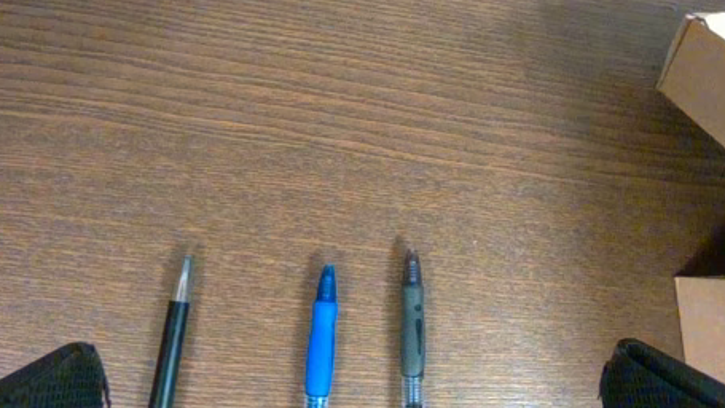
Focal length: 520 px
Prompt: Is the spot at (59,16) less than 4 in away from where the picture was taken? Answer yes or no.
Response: No

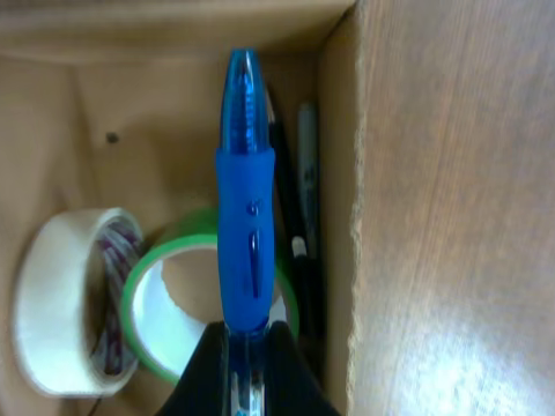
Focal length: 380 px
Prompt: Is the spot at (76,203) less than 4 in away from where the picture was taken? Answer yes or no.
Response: No

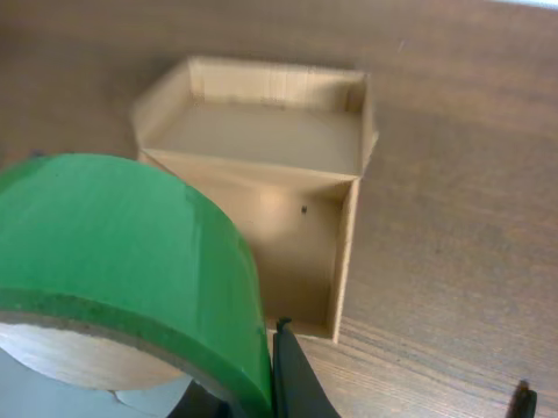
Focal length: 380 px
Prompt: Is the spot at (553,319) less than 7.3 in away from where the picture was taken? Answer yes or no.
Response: No

